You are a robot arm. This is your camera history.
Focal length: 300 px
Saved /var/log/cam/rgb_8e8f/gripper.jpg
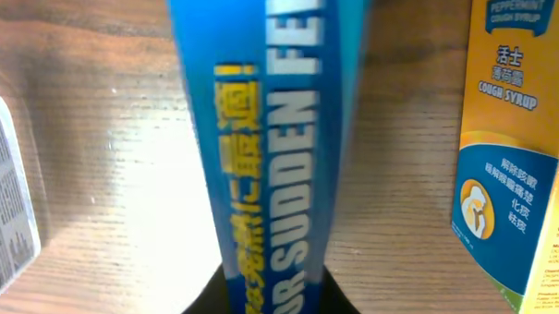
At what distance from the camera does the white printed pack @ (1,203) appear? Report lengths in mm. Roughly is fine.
142
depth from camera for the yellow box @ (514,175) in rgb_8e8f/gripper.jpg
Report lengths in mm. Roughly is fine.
109
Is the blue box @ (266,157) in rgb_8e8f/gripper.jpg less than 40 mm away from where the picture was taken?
no
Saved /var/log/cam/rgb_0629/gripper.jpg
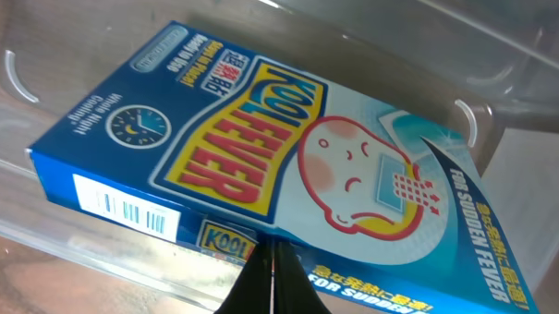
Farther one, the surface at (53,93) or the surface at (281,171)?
surface at (53,93)
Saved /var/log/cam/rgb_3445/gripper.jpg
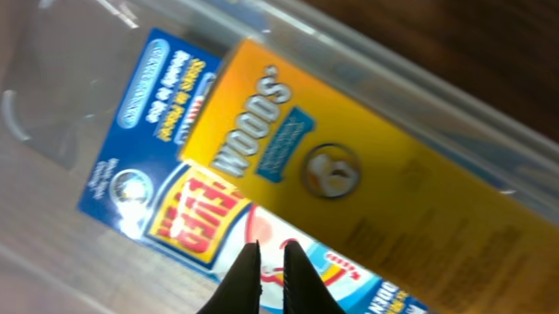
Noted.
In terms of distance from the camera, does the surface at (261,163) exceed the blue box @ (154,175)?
no
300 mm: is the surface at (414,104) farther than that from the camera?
no
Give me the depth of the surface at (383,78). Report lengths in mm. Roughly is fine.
164
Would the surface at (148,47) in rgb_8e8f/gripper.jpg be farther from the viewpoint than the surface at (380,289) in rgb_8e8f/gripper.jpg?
no
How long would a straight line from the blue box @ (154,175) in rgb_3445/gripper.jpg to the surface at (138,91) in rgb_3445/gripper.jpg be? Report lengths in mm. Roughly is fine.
41
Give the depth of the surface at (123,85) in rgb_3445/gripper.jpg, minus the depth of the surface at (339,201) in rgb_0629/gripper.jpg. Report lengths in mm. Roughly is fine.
66
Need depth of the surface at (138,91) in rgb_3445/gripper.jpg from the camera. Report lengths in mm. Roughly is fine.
139
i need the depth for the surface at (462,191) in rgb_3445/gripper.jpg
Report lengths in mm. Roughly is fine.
84
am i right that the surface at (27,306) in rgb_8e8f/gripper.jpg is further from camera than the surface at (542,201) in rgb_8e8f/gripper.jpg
yes
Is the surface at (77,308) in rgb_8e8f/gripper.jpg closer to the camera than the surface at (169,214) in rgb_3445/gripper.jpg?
no
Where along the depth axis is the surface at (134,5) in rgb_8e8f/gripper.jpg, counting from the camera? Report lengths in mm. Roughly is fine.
127
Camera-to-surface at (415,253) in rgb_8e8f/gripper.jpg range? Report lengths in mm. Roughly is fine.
177
